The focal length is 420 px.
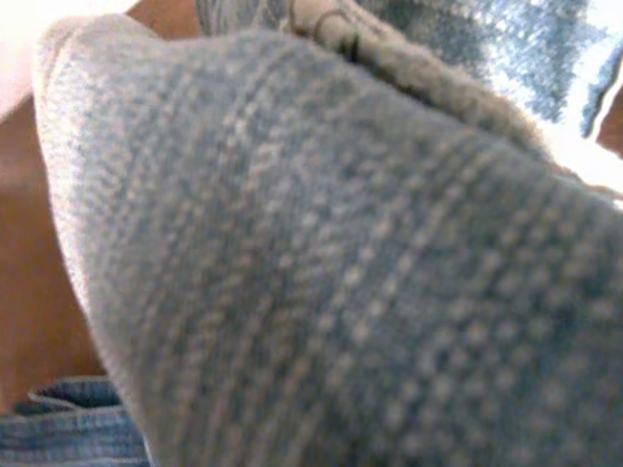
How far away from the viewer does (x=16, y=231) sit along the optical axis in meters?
0.485

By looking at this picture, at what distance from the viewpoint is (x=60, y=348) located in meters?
0.452

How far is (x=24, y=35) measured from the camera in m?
0.387

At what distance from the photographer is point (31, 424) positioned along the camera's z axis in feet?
1.168

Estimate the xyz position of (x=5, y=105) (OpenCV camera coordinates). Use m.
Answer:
(-0.324, -0.136, 0.468)

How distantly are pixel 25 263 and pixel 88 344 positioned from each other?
0.129 meters

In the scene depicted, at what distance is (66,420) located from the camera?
34.7 cm

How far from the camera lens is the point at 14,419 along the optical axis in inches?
14.19

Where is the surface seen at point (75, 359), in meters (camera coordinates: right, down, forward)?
(-0.238, 0.128, 0.440)

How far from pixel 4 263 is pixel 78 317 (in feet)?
0.446

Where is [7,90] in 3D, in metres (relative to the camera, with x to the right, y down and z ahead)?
(-0.307, -0.145, 0.445)

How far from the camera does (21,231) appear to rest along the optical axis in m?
0.481

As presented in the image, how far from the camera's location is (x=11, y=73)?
426mm

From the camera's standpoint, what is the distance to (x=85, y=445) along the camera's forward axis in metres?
0.342
